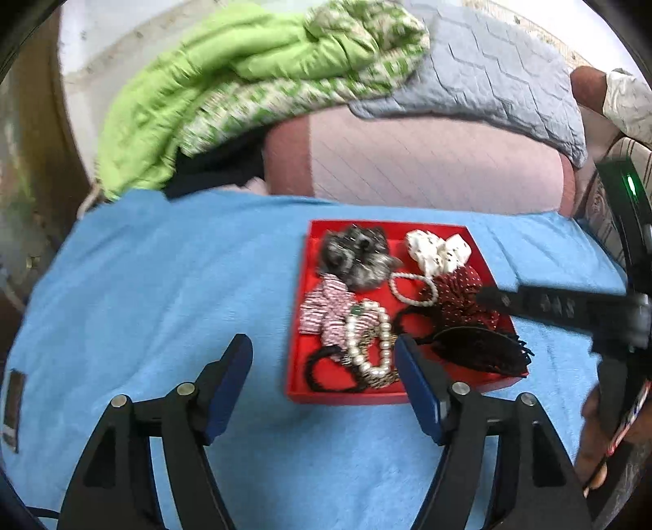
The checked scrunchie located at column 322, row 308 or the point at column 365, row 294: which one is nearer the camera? The checked scrunchie located at column 322, row 308
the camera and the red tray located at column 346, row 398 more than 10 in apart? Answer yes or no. No
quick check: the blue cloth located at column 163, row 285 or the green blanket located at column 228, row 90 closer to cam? The blue cloth
